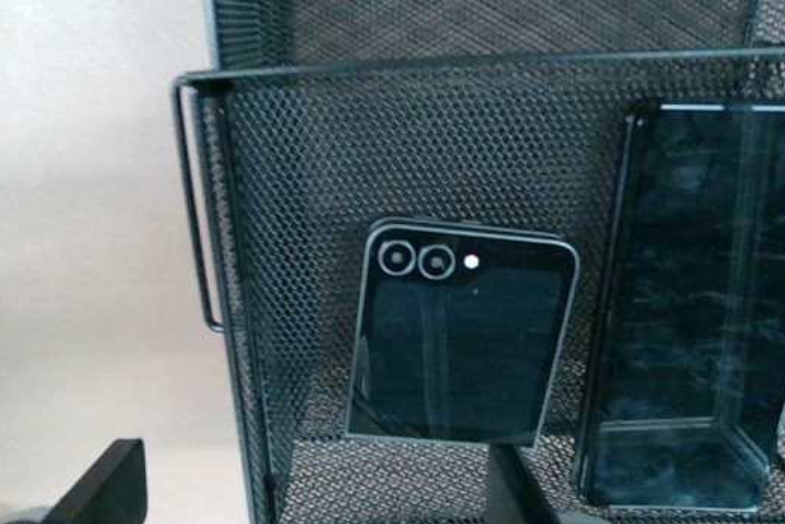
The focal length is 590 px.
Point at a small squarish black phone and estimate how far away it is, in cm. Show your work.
Location: (460, 333)
Endpoints: (357, 325), (560, 347)
Apparent span = √((560 - 357)² + (347 - 325)²) = 204 px
Physical span ≈ 7.4 cm
Distance from the camera = focal length × physical span / apparent span = 590 × 7.4 / 204 = 21.4 cm
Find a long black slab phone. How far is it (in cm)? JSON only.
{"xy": [705, 311], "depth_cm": 19.9}
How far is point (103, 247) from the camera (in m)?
0.346
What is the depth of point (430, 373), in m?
0.218
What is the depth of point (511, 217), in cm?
20.6
